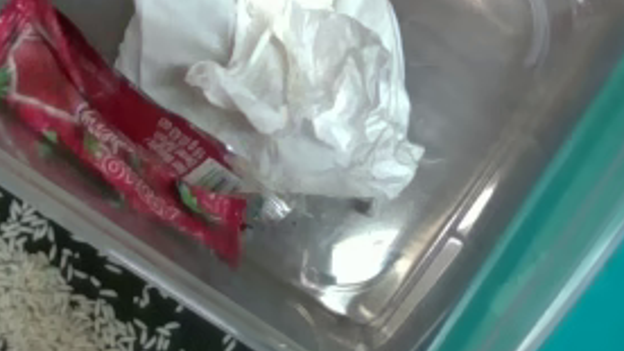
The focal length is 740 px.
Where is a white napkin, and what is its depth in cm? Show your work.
Location: (261, 44)
Edges: (137, 1), (396, 24)
Span in pixels = √((396 - 137)² + (24 - 1)²) = 260 px
Actual span ≈ 9.2 cm
Distance from the camera = focal length · actual span / span in pixels = 740 · 9.2 / 260 = 26.2 cm
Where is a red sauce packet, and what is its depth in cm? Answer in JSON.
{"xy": [44, 73], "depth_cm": 25.6}
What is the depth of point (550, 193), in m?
0.282
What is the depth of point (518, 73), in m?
0.291
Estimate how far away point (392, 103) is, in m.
0.256
